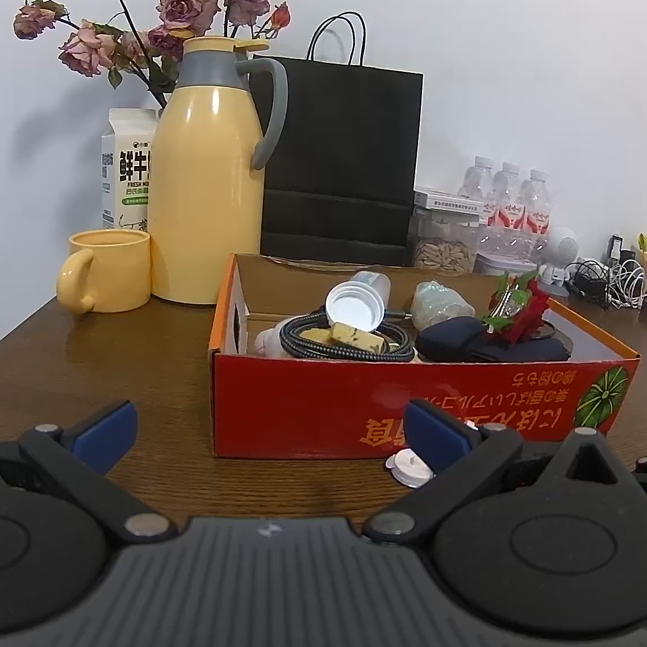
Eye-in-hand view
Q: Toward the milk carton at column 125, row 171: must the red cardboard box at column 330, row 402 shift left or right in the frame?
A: left
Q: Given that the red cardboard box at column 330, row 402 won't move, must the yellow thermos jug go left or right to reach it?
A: right
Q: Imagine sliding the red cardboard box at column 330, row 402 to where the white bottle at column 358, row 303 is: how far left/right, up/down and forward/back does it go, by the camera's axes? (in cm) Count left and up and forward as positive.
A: [-3.1, 5.2, 7.6]
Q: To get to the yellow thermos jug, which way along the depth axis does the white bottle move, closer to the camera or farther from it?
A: farther
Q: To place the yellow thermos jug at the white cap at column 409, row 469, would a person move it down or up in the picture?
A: down
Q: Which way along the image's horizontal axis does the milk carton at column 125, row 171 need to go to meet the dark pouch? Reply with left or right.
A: right
